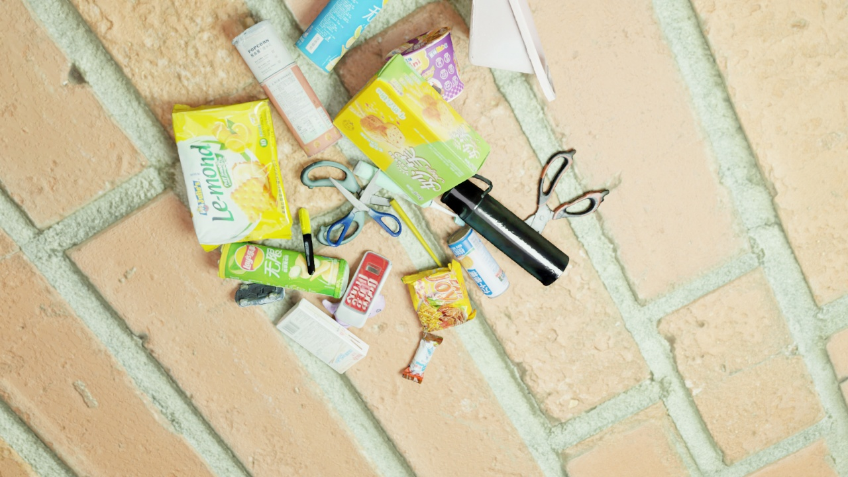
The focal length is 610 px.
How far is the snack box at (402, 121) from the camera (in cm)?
96.7
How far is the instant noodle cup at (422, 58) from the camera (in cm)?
96.5
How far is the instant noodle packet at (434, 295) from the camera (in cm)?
110.8
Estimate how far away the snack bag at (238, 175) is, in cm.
100.2
